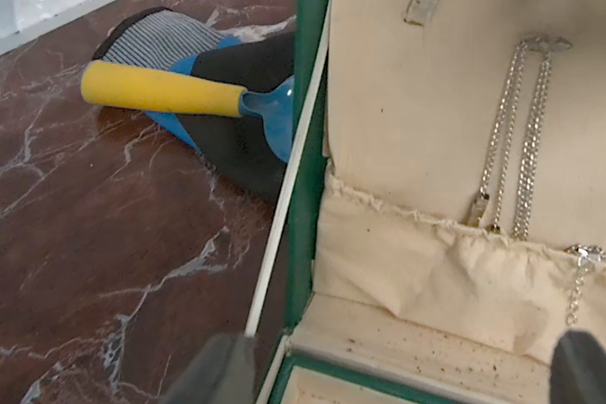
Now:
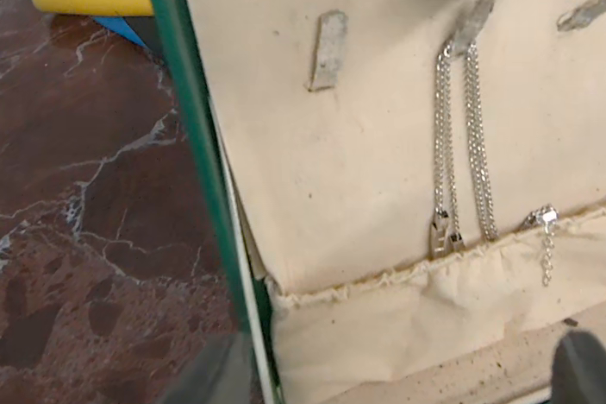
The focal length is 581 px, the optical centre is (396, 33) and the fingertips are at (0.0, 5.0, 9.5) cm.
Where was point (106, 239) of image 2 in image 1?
[146, 393]
